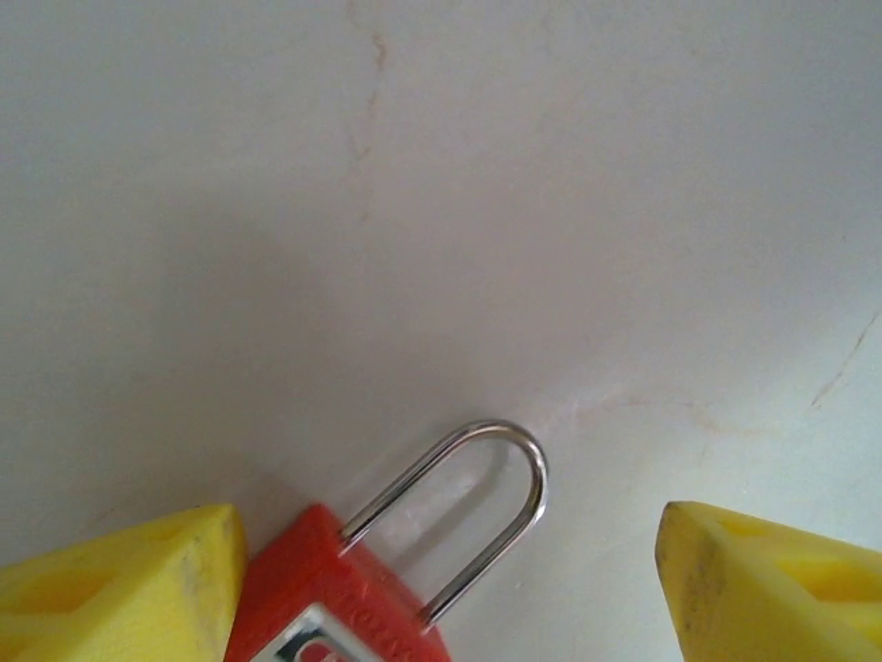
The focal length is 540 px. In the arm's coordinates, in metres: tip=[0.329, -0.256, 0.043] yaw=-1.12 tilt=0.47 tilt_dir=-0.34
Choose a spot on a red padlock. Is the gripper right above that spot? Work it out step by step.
Red padlock: pixel (309, 602)
Spot straight below the gripper: (411, 480)
Gap right in the image ≈ -0.024 m
Gap up in the image ≈ -0.012 m
Image right, in the arm's axes = (cos(yaw), sin(yaw)) = (cos(-1.12), sin(-1.12)) = (0.436, -0.900)
Image up, in the arm's axes = (-sin(yaw), cos(yaw)) = (0.900, 0.436)
Move = gap right · image right + gap up · image up = -0.024 · (0.436, -0.900) + (-0.012) · (0.900, 0.436) = (-0.021, 0.016) m
Target = tip + move = (0.329, -0.256) + (-0.021, 0.016) = (0.308, -0.240) m
Length of the move = √((-0.021)² + 0.016²) = 0.026 m
Lined up (within 0.02 m)? 0.026 ≥ 0.02, so no
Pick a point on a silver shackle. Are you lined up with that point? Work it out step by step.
Silver shackle: pixel (476, 491)
Spot straight below the gripper: (411, 480)
Gap right in the image ≈ 0.015 m
Gap up in the image ≈ -0.005 m
Image right, in the arm's axes = (cos(yaw), sin(yaw)) = (cos(-1.12), sin(-1.12)) = (0.436, -0.900)
Image up, in the arm's axes = (-sin(yaw), cos(yaw)) = (0.900, 0.436)
Move = gap right · image right + gap up · image up = 0.015 · (0.436, -0.900) + (-0.005) · (0.900, 0.436) = (0.002, -0.016) m
Target = tip + move = (0.329, -0.256) + (0.002, -0.016) = (0.331, -0.272) m
Length of the move = √(0.002² + (-0.016)²) = 0.016 m
Lined up (within 0.02 m)? 0.016 < 0.02, so yes
